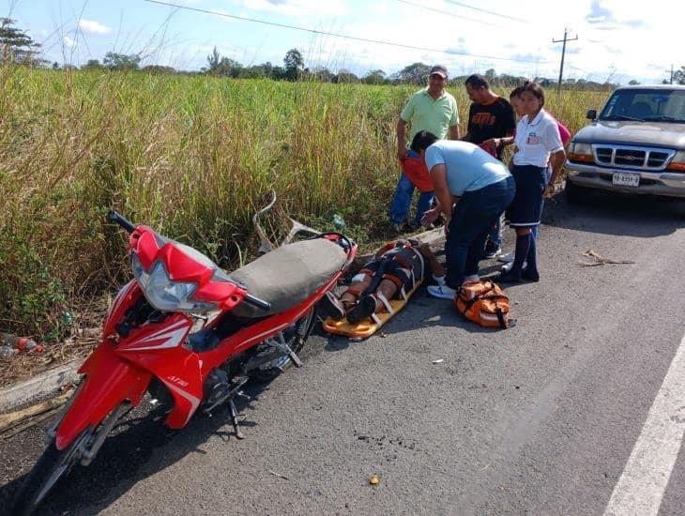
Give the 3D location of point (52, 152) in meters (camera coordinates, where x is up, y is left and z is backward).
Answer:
(0.83, 2.27, -4.40)

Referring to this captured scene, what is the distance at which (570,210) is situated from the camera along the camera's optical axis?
8.42 m

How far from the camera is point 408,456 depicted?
2902mm

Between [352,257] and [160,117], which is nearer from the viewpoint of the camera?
[352,257]

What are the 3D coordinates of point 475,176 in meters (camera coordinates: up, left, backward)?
(0.66, -1.09, -4.61)

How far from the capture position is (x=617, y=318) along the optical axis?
15.0 feet

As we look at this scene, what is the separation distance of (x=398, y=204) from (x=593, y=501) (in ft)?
14.6

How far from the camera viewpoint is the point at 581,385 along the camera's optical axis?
357 centimetres

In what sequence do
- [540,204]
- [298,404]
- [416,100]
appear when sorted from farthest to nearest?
[416,100] > [540,204] > [298,404]

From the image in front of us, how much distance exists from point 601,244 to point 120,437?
5724 millimetres

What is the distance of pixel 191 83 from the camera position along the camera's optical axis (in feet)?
20.1

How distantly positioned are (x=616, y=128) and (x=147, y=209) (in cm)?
699

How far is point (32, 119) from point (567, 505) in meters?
4.61

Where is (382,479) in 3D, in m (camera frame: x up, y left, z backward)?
(-1.08, -0.19, -2.73)

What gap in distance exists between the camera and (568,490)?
2.64 meters

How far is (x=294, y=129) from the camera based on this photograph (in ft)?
20.8

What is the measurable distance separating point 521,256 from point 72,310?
3894mm

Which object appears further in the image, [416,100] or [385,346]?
[416,100]

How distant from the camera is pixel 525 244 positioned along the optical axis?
5.33 m

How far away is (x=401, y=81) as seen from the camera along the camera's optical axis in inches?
373

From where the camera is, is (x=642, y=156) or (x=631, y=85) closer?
(x=642, y=156)

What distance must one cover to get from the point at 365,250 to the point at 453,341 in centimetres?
214

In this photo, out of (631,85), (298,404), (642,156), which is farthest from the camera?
(631,85)
